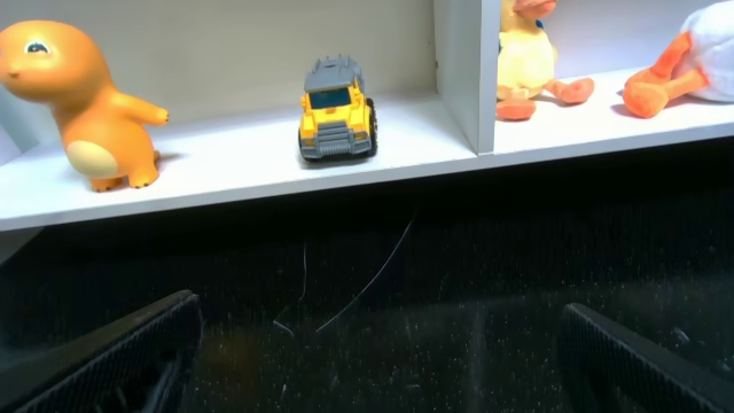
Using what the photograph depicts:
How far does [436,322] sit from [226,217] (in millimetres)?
286

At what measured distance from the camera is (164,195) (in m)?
0.31

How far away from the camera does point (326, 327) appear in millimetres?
286

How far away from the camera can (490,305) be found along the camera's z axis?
0.28 m

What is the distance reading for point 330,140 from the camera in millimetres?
288

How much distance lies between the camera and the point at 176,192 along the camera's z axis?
1.031 ft

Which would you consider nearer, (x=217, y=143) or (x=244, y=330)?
(x=244, y=330)

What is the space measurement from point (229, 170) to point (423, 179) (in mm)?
226

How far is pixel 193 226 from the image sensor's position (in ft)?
1.45

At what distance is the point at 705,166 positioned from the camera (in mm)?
389

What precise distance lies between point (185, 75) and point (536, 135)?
39.4 centimetres

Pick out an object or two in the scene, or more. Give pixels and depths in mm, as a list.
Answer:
- yellow toy truck (336,109): 286 mm
- soft plush duck (528,57): 332 mm
- white shelf (460,69): 308 mm

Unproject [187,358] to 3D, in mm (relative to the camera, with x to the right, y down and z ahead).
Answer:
(-44, 39, 95)

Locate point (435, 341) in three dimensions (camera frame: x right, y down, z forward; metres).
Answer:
(0.054, 0.095, 0.263)

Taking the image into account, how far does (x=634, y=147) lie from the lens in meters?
0.28

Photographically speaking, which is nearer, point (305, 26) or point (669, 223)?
point (669, 223)

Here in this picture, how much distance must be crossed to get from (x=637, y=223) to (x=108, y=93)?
471mm

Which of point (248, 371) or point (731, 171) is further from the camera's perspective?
point (731, 171)
